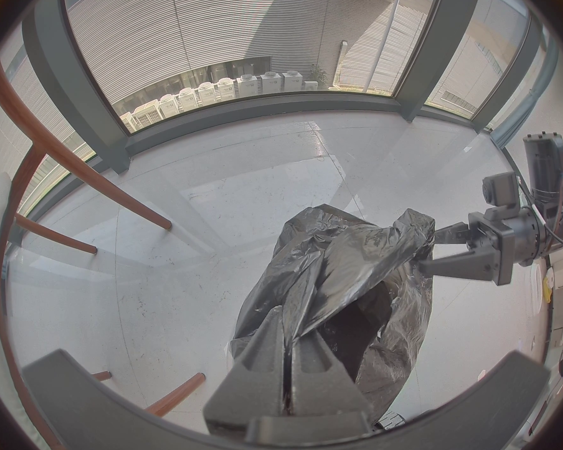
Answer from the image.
camera depth of the point at <430, 211>	49.2 centimetres
depth of the point at <140, 288>	35.2 centimetres
nearest pick (the point at <291, 131>, the point at <268, 217>)	the point at <268, 217>
camera depth of the point at <146, 243>	39.6 centimetres
